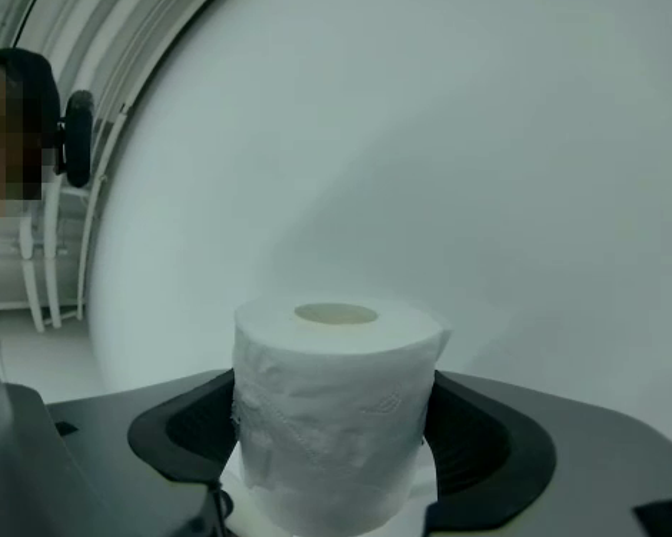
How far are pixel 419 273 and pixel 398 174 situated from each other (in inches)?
4.48

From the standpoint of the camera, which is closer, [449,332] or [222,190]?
[449,332]

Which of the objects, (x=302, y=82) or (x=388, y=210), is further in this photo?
(x=302, y=82)

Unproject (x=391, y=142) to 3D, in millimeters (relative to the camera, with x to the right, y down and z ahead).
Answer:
(65, -150, 229)

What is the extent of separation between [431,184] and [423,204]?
0.079ft

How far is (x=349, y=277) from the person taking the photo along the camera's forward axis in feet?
0.83

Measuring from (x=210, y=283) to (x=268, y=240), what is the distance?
16.0 centimetres

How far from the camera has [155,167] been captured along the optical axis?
1.607ft

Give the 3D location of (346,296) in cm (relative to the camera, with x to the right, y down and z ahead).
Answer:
(1.3, 3.4, 25.7)

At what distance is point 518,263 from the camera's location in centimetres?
17.9

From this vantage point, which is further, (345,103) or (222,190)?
(222,190)

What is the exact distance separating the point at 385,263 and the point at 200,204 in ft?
1.23

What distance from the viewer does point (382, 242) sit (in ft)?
0.78

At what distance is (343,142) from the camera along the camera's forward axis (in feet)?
0.83

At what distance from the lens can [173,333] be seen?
1.436 feet

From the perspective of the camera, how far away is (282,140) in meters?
0.29

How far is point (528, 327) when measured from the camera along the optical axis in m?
0.17
